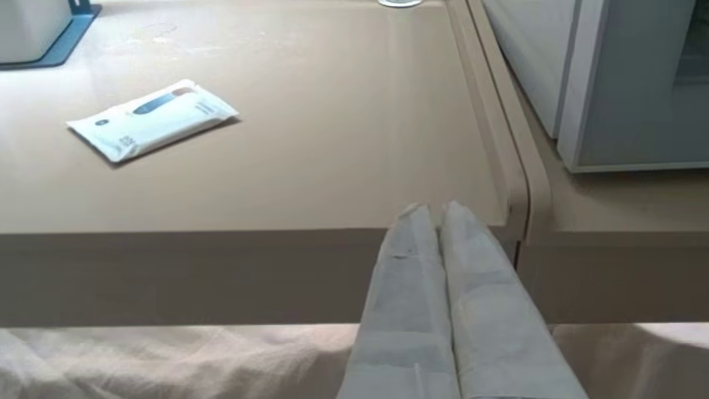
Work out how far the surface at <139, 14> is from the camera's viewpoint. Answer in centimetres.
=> About 86 centimetres.
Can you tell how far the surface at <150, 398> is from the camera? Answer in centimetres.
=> About 76 centimetres.
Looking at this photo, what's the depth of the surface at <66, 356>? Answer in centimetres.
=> About 79 centimetres.
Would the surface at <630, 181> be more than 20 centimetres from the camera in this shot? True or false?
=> True.
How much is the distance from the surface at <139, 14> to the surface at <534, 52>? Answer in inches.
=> About 21 inches.
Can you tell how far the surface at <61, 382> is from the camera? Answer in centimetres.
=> About 77 centimetres.
